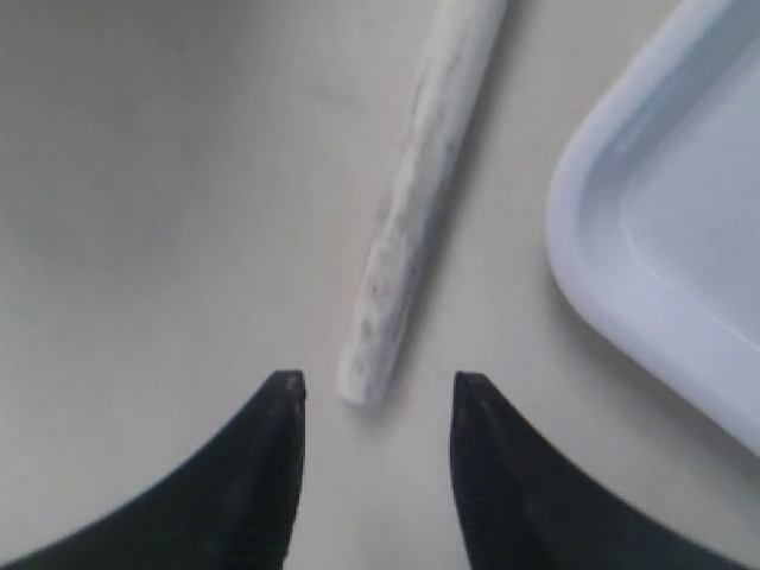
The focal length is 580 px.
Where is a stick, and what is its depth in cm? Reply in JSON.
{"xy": [466, 29], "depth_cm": 13.7}
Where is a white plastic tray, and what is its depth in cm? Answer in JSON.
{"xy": [653, 225], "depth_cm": 13.7}
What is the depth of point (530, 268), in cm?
15.2
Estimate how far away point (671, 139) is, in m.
0.130
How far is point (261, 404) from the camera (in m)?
0.098
